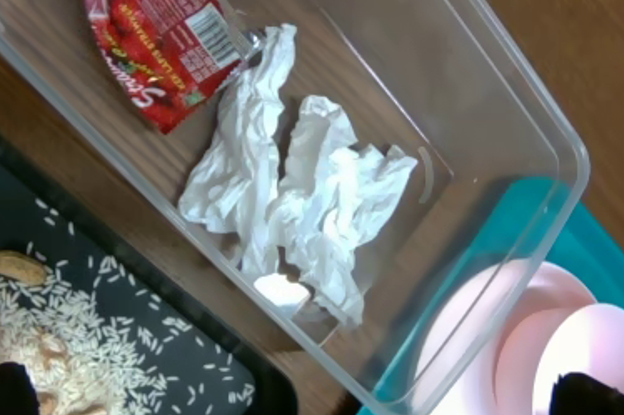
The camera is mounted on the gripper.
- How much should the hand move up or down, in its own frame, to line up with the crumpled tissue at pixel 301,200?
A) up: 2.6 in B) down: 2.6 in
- B
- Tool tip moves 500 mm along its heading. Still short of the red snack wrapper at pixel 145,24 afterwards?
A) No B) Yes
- A
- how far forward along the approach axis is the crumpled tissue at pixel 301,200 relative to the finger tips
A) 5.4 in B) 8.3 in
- B
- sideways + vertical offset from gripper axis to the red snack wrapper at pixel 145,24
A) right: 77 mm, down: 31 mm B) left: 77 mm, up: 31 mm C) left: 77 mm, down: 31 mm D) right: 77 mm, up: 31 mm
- B
